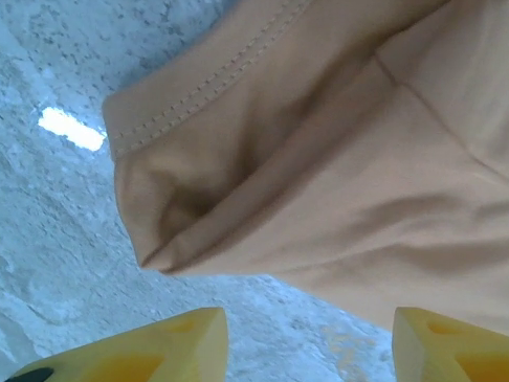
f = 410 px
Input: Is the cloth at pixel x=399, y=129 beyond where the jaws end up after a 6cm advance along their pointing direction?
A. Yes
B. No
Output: B
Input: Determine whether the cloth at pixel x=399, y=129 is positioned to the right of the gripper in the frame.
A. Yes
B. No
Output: A
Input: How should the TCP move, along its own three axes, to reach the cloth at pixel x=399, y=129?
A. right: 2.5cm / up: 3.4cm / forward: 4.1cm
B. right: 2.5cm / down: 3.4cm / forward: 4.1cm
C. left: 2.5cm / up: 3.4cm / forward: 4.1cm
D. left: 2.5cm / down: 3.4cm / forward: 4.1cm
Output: A
